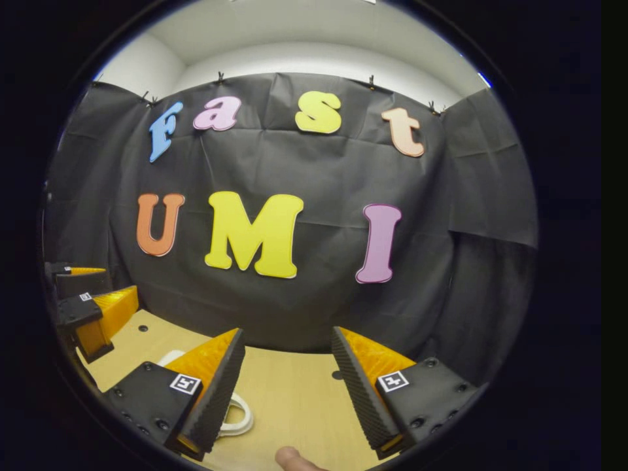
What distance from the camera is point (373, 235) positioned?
723 mm

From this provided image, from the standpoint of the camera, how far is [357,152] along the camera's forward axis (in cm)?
72.3

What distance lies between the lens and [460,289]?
77.2cm

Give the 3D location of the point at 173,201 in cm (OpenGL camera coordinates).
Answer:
(-54.8, 16.9, -71.6)

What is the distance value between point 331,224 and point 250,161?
1.239 feet

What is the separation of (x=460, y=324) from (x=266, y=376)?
2.832 ft

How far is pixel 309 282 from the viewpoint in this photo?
72.3 cm

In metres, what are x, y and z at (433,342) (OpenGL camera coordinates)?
(0.616, -0.563, -0.812)

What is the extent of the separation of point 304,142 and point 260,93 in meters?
0.355

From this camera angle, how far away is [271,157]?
70.6 centimetres

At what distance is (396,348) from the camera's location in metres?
0.768

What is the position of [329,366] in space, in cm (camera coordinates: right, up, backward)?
(7.8, -55.7, -67.3)

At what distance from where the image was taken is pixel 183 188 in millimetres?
721

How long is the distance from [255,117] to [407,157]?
0.606 metres

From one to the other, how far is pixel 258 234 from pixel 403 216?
0.520 meters

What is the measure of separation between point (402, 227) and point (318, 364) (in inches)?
25.88

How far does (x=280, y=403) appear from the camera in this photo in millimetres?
436

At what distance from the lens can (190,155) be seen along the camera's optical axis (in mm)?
710
